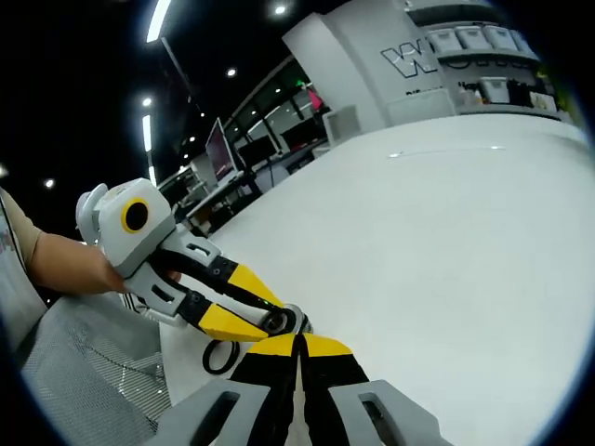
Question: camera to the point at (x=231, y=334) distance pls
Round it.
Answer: ~12 centimetres.

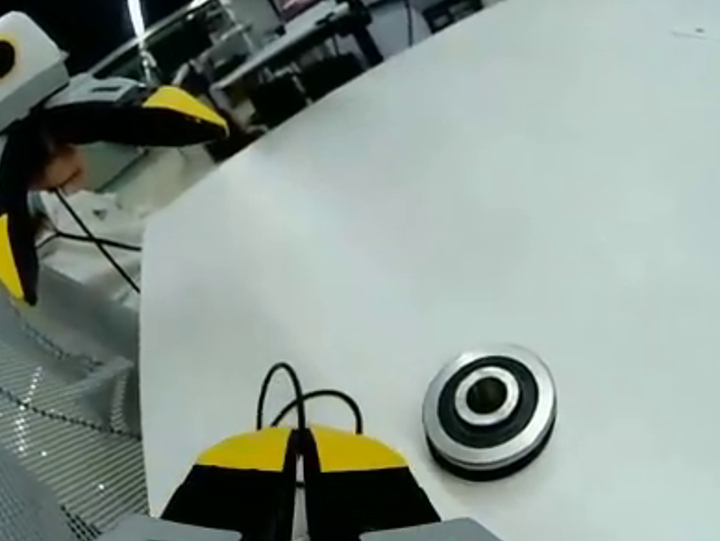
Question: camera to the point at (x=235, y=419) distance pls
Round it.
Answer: ~17 centimetres.

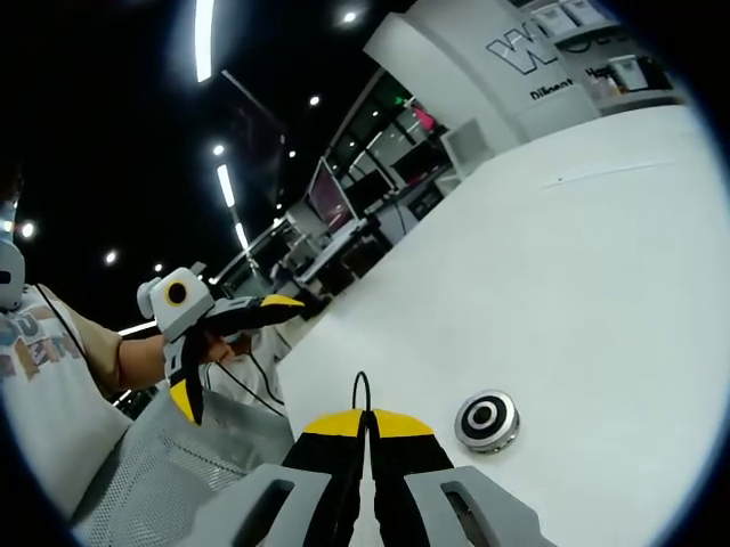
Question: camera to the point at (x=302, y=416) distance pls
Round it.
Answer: ~29 centimetres.

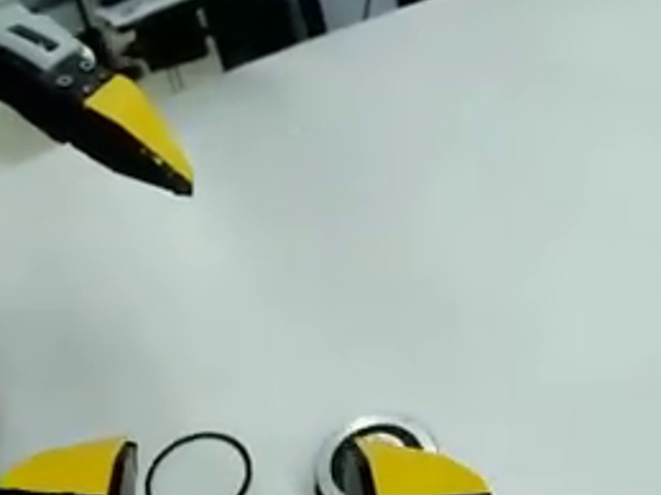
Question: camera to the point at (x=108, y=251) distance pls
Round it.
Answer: ~34 centimetres.

